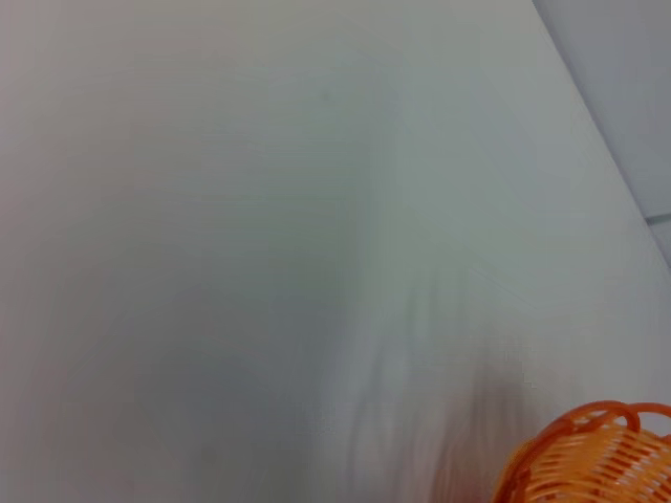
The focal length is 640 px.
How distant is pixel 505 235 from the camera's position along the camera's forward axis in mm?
306

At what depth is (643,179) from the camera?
56.1cm

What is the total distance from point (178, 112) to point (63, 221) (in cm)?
4.3

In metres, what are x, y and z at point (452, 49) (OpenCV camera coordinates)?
(0.058, -0.096, 0.302)

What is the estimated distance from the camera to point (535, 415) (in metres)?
0.288

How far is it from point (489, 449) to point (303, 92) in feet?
0.491

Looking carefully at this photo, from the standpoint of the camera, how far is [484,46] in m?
0.340

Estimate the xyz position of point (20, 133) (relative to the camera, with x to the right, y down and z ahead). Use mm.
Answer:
(-56, -22, 118)

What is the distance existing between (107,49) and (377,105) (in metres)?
0.114

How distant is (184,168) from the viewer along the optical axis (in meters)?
0.149

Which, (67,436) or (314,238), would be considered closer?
(67,436)

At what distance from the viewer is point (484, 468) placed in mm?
238

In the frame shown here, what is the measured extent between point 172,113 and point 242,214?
0.030 m

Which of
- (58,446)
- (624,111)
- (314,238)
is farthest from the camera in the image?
(624,111)

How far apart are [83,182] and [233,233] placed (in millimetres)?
41

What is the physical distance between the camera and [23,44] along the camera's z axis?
0.123 m

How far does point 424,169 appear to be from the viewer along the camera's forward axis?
25.2cm

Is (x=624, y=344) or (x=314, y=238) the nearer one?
(x=314, y=238)

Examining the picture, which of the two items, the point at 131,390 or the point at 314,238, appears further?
the point at 314,238

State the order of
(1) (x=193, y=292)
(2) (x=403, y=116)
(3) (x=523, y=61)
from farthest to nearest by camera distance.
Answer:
(3) (x=523, y=61), (2) (x=403, y=116), (1) (x=193, y=292)

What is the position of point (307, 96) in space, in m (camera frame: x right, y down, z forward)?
(-0.006, -0.048, 0.197)

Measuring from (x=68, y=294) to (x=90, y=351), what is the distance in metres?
0.011

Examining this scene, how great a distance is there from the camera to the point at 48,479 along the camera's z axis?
0.109m
